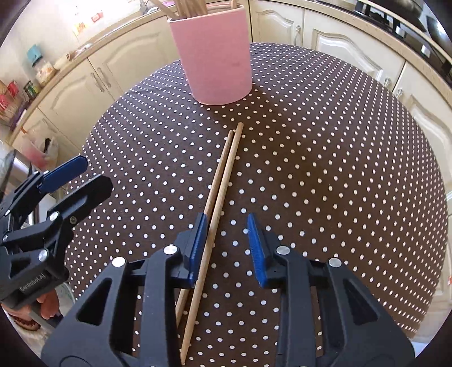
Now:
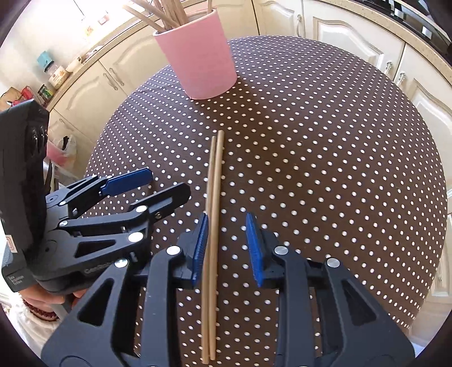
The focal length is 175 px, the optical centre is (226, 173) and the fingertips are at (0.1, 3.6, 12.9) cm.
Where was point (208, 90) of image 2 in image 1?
[222, 94]
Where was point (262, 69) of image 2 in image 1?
[277, 77]
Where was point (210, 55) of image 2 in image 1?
[229, 53]
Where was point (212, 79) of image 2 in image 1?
[228, 81]
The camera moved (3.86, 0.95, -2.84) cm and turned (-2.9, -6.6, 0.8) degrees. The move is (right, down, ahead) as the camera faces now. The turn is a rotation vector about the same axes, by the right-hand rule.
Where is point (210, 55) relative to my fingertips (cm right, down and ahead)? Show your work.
Match in image 1: (229, 53)
Lens distortion: too large to triangulate
Depth by eye ~ 16.4 cm
Right of the camera ~ -1.8 cm
Down from the camera ~ -13.5 cm
From the fingertips = (right, down, depth) - fingertips = (-1.8, -13.5, 16.4) - (0.1, 3.6, 12.9) = (-1.9, -17.1, 3.5) cm
Between the fingers? no
